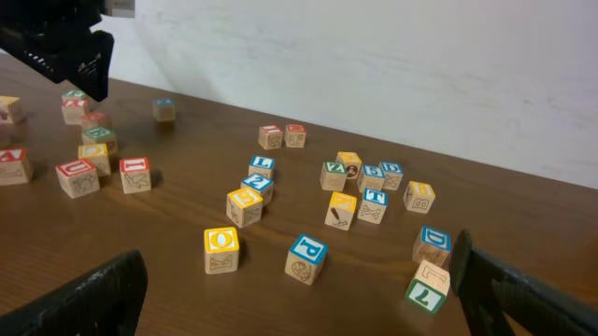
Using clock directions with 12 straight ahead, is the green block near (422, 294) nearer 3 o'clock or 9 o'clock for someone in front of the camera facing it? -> 9 o'clock.
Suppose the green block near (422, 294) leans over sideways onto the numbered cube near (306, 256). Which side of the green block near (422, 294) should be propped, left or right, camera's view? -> Left.
